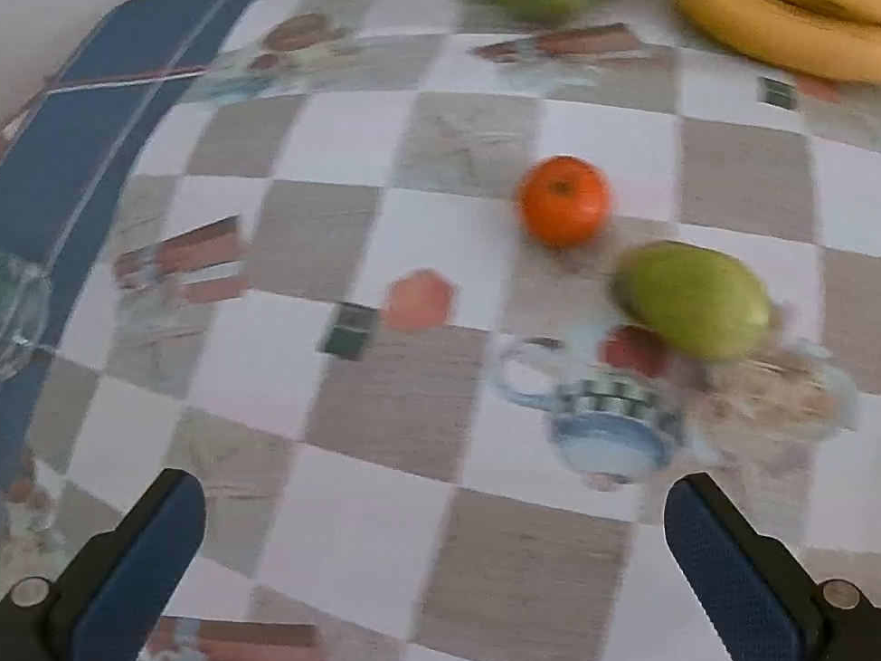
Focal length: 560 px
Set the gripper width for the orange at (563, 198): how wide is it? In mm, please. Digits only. 37
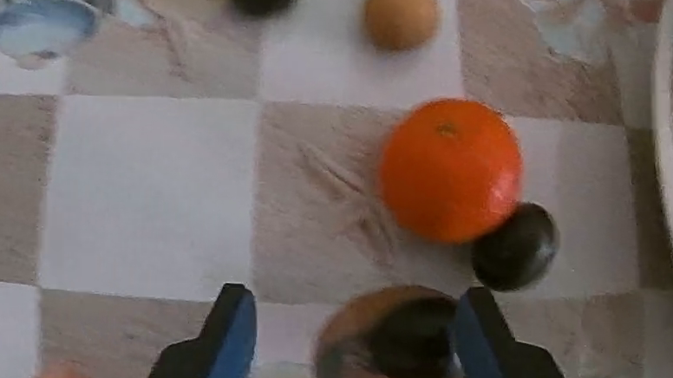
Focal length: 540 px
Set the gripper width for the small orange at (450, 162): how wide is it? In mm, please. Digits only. 39
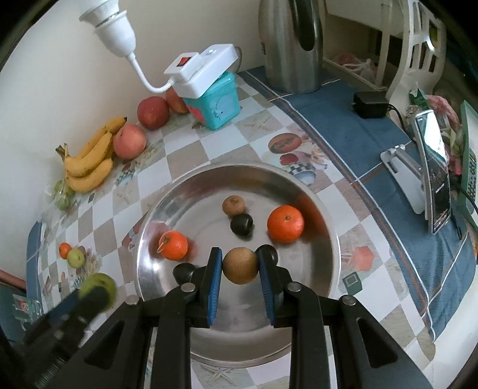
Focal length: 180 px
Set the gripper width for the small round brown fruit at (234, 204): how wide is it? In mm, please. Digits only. 27
